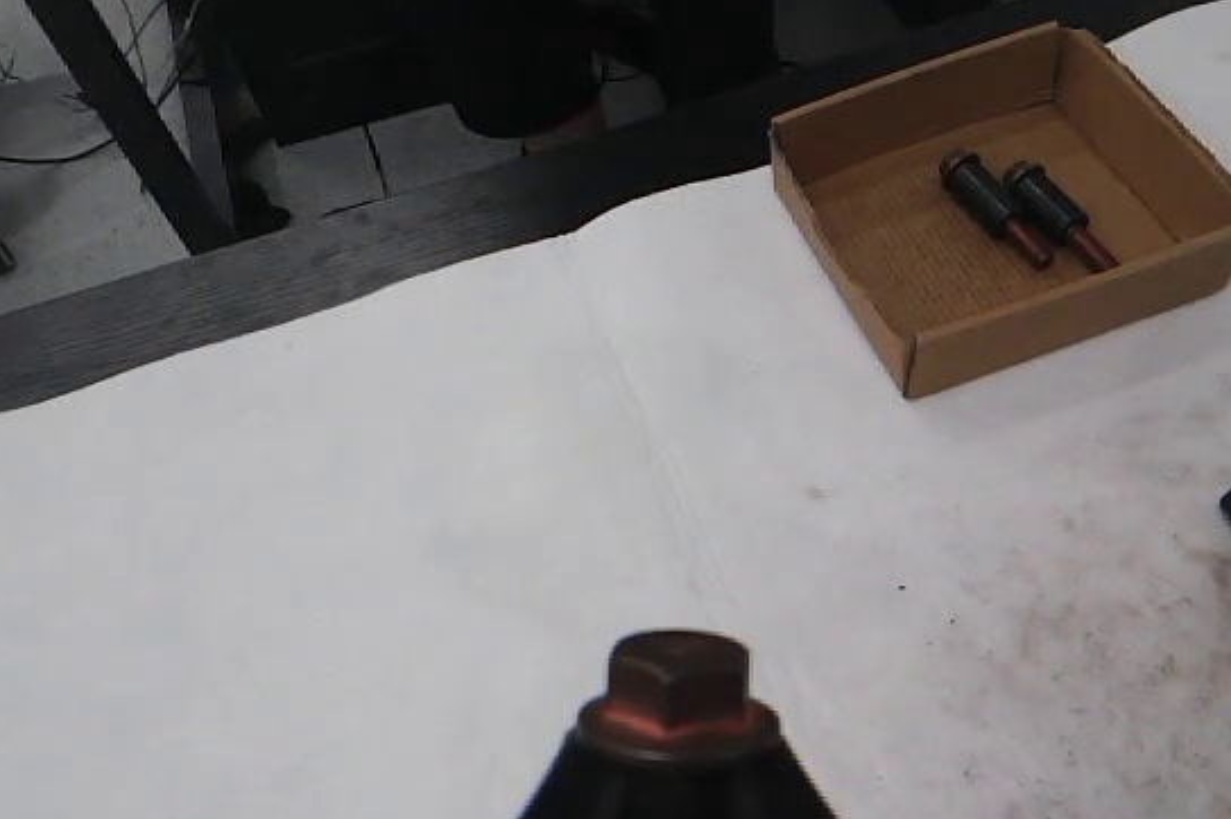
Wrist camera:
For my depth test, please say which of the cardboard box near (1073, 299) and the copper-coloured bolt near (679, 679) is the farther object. The cardboard box.
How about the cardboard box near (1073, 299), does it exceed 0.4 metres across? No.
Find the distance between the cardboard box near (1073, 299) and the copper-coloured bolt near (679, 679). 39.5 centimetres.
